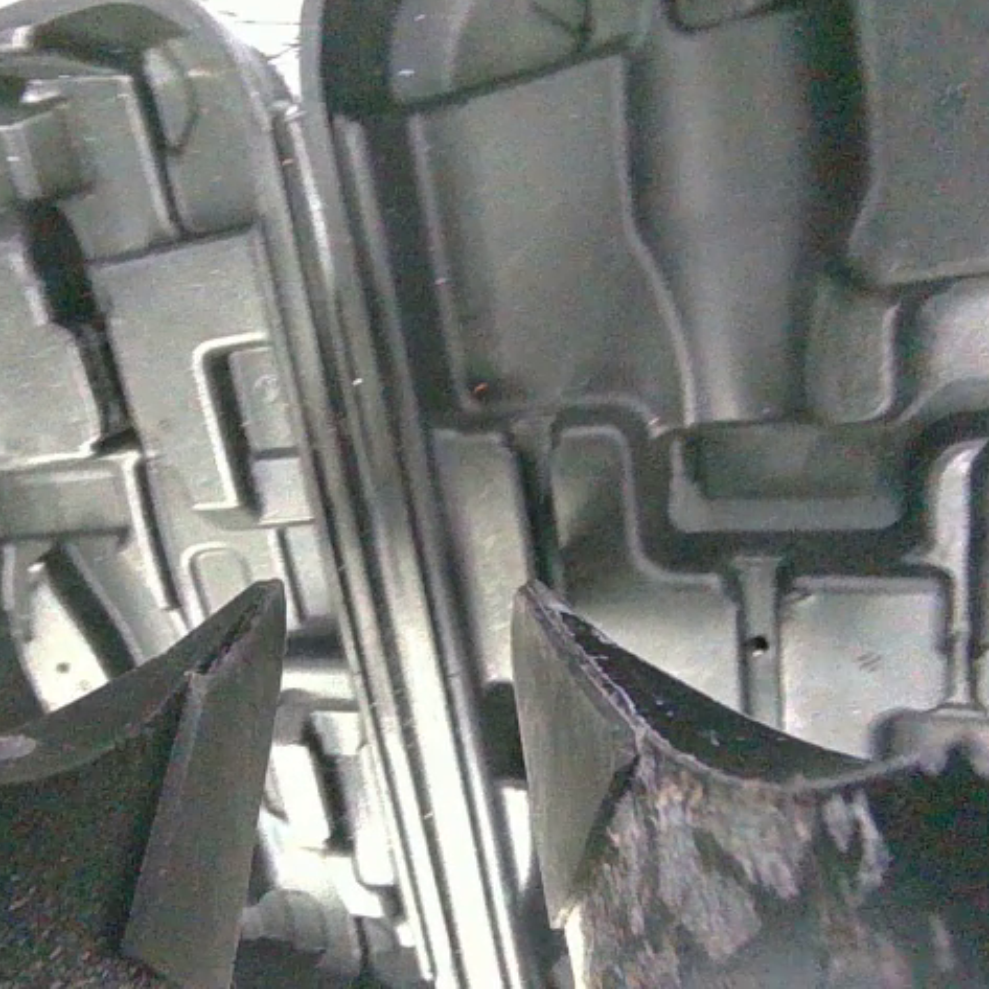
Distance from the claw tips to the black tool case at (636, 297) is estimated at 2.6 in.
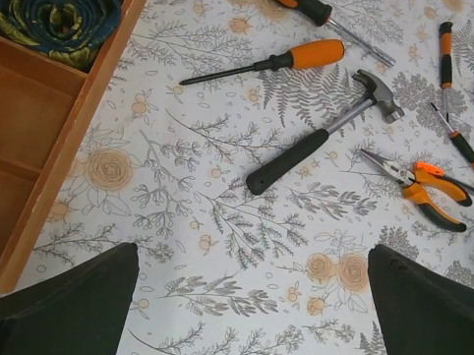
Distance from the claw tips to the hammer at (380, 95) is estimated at 13.8 in.
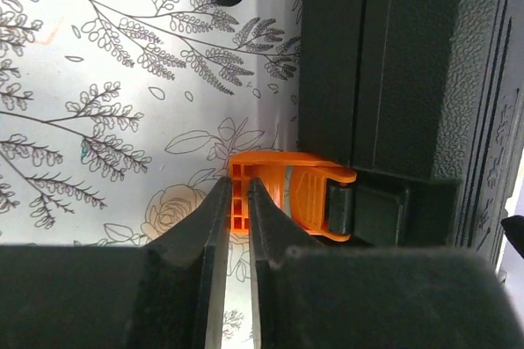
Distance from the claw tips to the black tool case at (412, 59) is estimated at 3.3 in.
